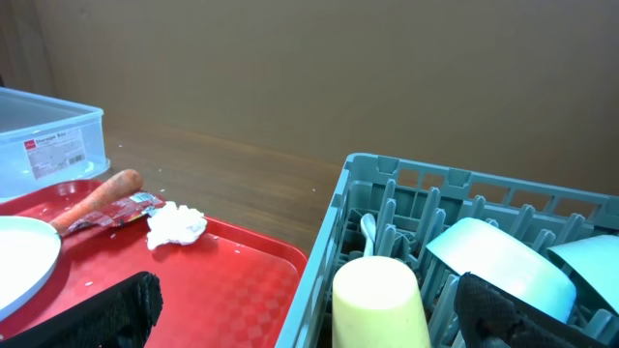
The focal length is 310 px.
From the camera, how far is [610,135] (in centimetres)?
47.8

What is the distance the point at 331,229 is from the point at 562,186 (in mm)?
485

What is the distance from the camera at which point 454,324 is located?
0.264 m

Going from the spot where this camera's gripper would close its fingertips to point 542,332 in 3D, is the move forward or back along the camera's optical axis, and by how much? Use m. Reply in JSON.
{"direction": "back", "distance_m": 0.033}

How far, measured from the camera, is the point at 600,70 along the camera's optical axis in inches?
17.83

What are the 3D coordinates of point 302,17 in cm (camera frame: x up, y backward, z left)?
(27.7, -55.9, 0.8)

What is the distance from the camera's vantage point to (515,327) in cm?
6.8

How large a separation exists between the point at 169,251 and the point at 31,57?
764 millimetres

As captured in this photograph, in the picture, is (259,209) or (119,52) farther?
(119,52)

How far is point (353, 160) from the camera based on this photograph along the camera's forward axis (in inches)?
16.65

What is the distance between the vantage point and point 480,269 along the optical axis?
22.0 cm

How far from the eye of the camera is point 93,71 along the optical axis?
769 millimetres

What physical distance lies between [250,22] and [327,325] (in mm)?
539

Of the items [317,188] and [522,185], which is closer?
[522,185]

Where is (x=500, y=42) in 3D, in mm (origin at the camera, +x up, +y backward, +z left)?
(201, -478, -298)

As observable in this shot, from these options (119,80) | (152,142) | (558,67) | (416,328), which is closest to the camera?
(416,328)

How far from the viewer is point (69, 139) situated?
46.0 centimetres

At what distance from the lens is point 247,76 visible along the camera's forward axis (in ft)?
2.102

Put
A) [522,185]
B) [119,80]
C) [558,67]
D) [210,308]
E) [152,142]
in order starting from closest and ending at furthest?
[210,308] < [522,185] < [558,67] < [152,142] < [119,80]

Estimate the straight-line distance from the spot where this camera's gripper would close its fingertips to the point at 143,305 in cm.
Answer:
4.6

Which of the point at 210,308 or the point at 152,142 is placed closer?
the point at 210,308

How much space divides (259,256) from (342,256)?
0.099 metres

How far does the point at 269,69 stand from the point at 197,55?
16.7 centimetres

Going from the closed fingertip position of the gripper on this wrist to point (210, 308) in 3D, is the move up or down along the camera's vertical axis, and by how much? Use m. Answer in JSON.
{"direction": "down", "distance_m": 0.098}

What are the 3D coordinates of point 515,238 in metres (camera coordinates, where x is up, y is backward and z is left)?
(-0.082, -0.388, -0.261)

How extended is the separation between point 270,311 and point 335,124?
398 millimetres

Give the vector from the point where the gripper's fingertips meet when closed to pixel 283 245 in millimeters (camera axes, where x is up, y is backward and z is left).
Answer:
(-52, -284, 27)
